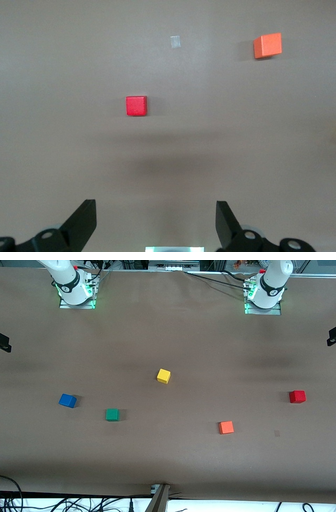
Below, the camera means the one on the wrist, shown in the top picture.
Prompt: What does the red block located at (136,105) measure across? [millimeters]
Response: About 56 mm

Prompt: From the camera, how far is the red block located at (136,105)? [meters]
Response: About 0.532 m

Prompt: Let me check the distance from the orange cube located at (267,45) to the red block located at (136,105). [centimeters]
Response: About 36.4 cm

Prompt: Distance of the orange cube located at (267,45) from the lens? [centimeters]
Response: About 50.2 cm

